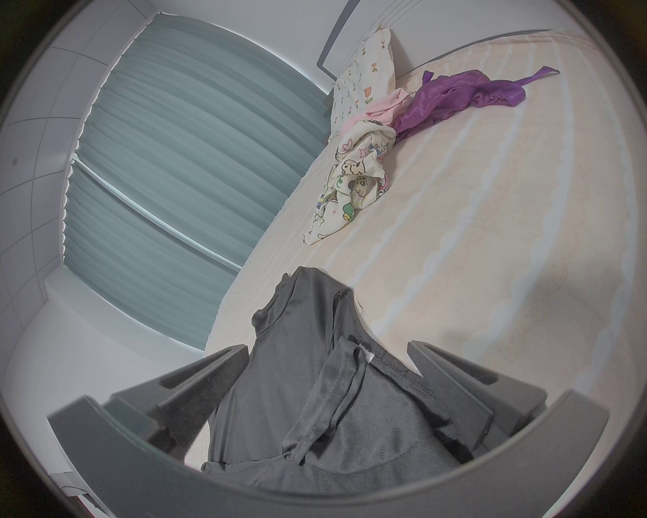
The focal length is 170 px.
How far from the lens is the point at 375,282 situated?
0.197 metres

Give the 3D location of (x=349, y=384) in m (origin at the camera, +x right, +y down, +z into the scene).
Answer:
(0.026, 0.120, 0.145)

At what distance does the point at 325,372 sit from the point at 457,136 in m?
0.367

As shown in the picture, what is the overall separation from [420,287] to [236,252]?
1.723 metres

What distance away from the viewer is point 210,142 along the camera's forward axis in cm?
112.1

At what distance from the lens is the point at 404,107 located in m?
0.246

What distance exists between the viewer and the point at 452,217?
6.01 inches

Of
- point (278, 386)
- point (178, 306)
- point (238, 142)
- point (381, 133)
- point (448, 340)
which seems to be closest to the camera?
point (448, 340)

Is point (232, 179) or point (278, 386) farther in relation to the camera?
point (232, 179)

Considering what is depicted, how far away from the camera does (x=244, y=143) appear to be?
121.4cm

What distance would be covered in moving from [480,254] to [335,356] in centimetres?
17.0

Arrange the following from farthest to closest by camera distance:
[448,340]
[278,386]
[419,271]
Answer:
[278,386] → [419,271] → [448,340]

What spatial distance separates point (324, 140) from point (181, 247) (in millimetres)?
1697

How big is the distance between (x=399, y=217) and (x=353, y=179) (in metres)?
0.108

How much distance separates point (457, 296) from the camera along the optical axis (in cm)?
11.8

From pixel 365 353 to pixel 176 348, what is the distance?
281.4 centimetres

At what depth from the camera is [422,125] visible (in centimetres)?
26.5

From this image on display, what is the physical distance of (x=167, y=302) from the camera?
1.582 meters

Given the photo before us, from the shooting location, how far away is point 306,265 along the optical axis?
0.367 metres

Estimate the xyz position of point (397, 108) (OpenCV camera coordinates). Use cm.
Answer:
(13.8, -27.9, 24.5)

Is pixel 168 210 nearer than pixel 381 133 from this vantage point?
No

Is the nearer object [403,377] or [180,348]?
[403,377]

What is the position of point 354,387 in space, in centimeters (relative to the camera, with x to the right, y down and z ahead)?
(3.0, 12.0, 13.9)
